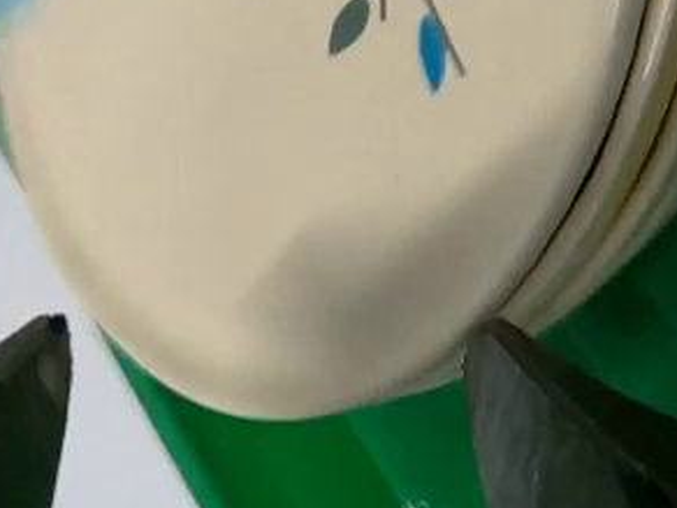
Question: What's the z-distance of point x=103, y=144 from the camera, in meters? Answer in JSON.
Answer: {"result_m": 0.242}

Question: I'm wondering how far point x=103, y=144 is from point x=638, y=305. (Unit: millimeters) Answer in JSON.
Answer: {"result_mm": 143}

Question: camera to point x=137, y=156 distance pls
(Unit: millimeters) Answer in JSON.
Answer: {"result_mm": 232}

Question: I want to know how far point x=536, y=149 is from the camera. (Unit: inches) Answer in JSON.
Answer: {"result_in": 6.1}

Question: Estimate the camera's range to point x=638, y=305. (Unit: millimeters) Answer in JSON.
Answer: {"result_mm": 227}

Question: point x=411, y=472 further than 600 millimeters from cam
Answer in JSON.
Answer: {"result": false}

